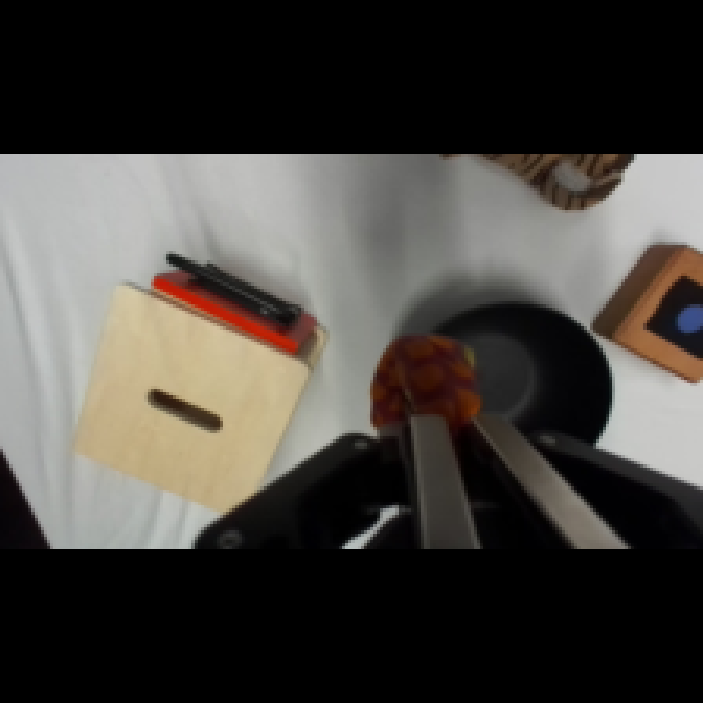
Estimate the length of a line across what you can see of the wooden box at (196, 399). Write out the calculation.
Physical size ≈ 14.9 cm
Endpoints: (96, 372), (287, 424)
Size in the image = √((287 − 96)² + (424 − 372)²) = 198 px
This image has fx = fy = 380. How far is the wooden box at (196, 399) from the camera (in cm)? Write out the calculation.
Distance from the camera = focal length × physical size / size in the image = 380 × 14.9 / 198 = 28.6 cm
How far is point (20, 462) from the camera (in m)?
0.441
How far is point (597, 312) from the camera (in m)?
0.349
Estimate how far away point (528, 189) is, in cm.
32.6
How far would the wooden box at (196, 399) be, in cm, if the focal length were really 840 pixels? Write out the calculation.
Distance from the camera = focal length × physical size / size in the image = 840 × 14.9 / 198 = 63.2 cm
